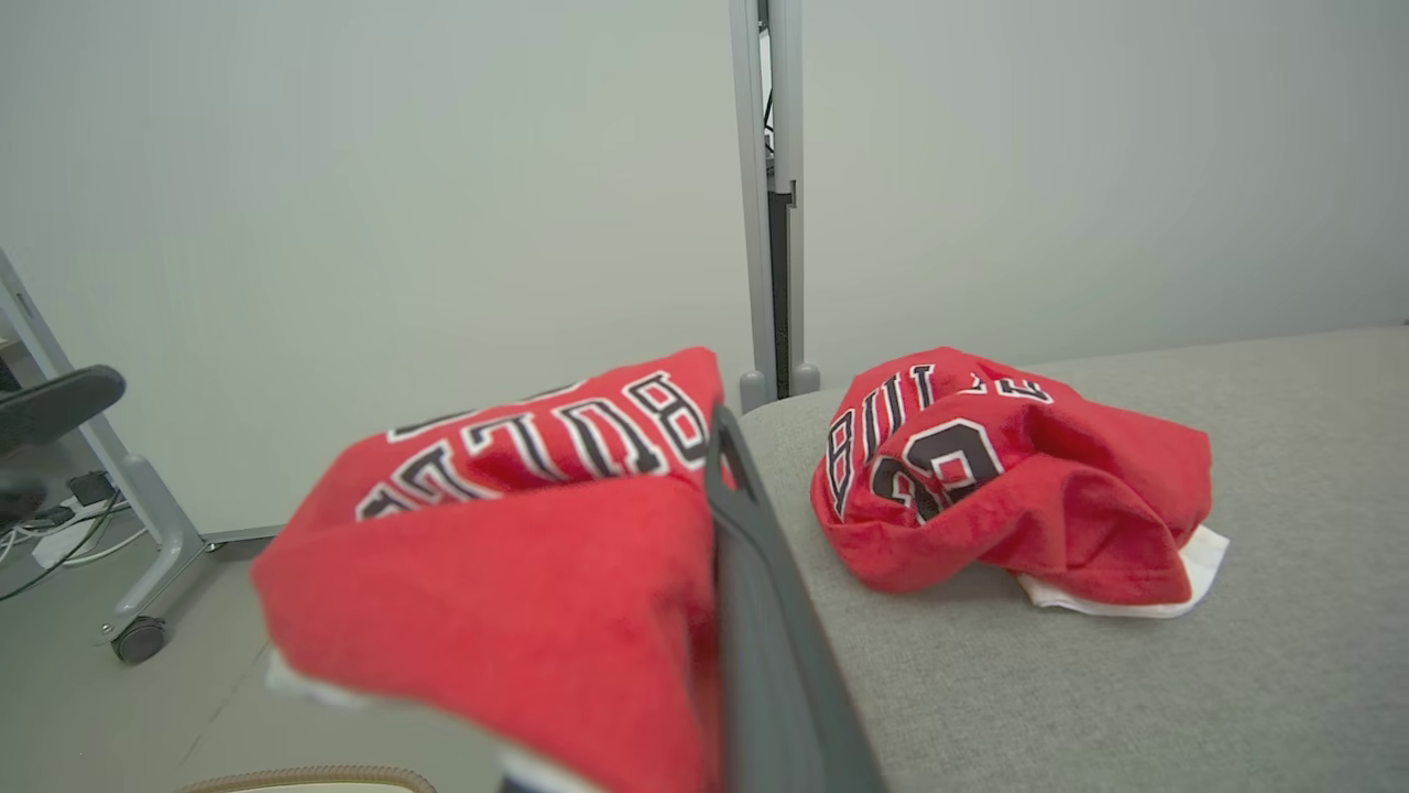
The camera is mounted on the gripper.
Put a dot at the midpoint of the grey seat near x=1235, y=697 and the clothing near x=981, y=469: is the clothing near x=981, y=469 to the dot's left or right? Left
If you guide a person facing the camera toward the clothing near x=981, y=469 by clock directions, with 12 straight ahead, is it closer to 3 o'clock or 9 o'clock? 9 o'clock
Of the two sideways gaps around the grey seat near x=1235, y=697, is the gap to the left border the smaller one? No
